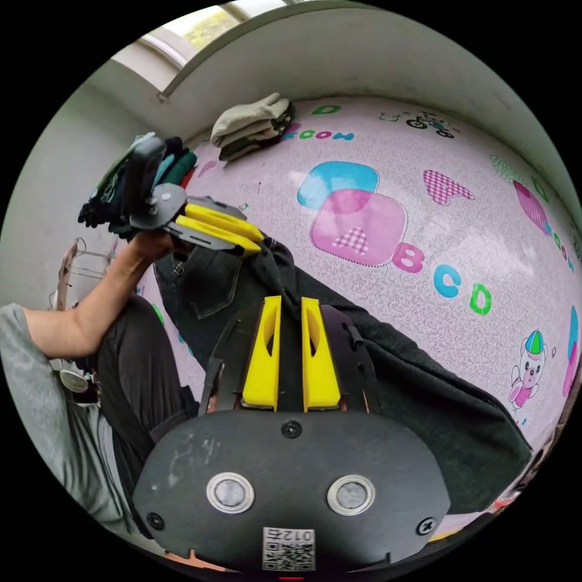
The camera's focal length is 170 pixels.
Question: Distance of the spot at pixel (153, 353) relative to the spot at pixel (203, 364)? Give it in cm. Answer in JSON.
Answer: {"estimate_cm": 14.3}

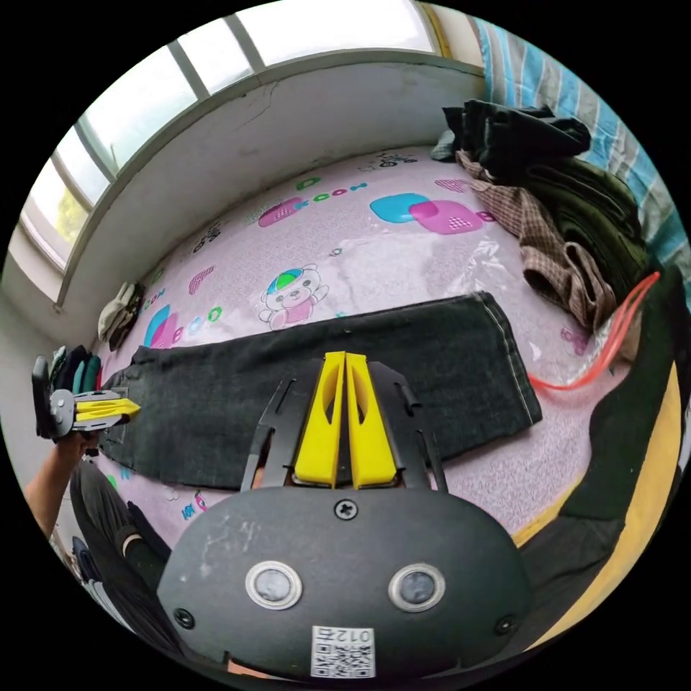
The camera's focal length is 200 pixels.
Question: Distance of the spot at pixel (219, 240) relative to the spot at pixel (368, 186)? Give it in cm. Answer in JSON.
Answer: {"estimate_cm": 57.3}

